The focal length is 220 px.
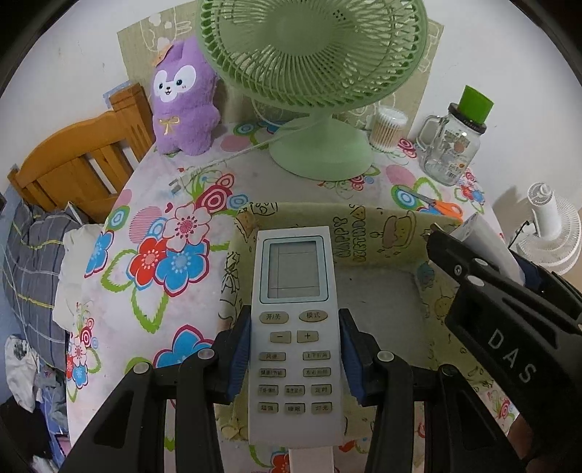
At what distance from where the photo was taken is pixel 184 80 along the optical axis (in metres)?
0.24

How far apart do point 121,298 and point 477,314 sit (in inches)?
12.86

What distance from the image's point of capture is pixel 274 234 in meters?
0.13

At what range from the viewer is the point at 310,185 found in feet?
1.00

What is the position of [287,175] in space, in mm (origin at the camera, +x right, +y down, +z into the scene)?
(-9, -116, 315)

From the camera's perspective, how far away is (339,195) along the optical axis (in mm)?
298

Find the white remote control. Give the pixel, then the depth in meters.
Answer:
[294,312], 0.106 meters

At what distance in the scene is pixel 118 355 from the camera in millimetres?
184

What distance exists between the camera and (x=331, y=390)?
0.285 feet

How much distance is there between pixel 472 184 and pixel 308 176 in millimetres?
356

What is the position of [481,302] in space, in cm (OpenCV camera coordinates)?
(5.9, 1.5, 5.0)

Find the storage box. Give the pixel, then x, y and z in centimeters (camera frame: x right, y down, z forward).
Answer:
(374, 233), at (6.9, -1.8, 18.1)

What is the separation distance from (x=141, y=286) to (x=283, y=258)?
21.5cm

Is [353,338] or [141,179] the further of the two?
[141,179]

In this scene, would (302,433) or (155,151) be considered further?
(155,151)

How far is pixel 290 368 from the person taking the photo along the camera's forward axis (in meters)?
0.09

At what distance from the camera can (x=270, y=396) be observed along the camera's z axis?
0.292 feet

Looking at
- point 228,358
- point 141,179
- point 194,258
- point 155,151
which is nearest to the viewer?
point 228,358

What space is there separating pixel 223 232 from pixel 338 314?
0.20 m
